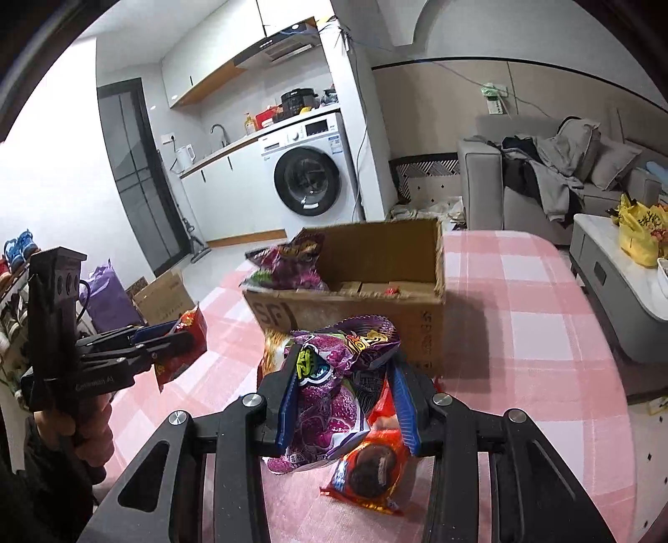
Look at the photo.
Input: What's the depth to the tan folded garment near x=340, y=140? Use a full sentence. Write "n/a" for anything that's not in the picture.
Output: n/a
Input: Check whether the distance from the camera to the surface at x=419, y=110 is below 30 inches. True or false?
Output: false
